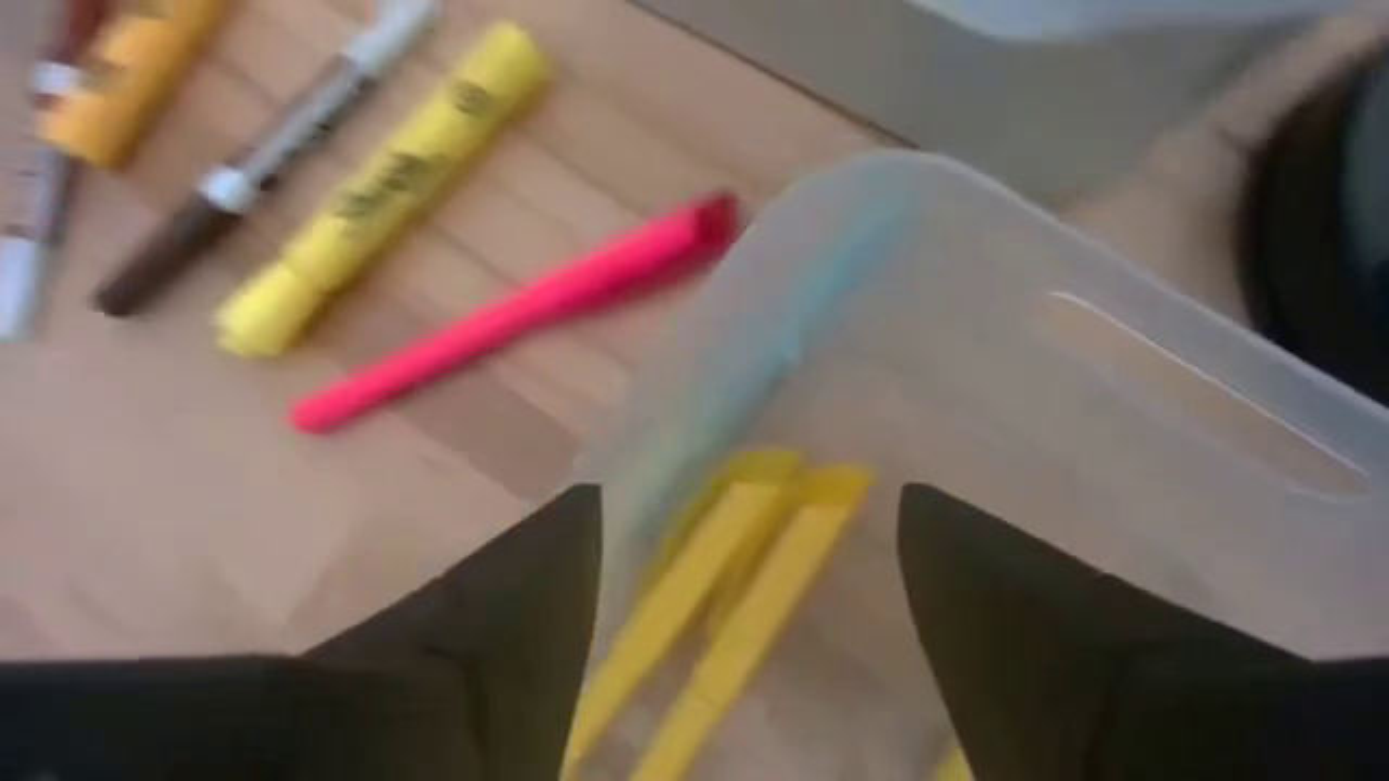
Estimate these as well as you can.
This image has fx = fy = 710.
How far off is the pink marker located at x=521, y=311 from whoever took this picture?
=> About 19.4 cm.
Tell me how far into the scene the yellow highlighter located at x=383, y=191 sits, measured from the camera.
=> About 19.7 cm.
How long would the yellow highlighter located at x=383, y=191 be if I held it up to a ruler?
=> About 12.1 cm.
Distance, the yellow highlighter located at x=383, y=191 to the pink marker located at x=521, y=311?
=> About 5.3 cm.
